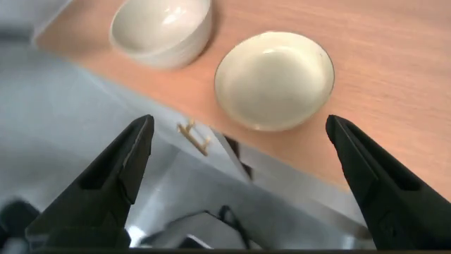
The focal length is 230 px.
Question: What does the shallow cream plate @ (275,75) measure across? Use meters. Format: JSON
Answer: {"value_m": 0.148}

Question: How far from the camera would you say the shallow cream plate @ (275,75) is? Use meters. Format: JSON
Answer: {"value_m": 0.306}

